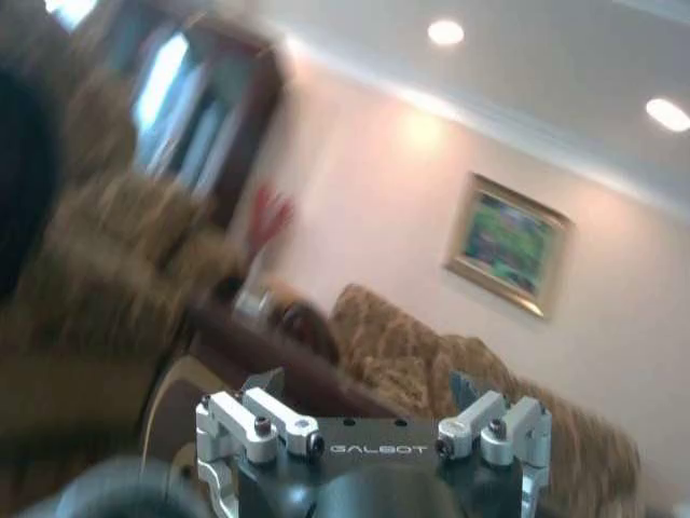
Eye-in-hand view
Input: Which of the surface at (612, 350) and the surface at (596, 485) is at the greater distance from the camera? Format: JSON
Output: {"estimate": "surface at (612, 350)"}
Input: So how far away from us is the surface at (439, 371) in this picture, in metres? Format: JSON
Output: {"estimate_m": 2.27}
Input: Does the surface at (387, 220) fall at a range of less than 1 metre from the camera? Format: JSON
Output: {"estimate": false}
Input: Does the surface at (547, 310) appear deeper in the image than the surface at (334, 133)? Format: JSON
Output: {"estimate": false}
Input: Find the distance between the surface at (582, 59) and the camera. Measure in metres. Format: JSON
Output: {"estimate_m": 2.31}
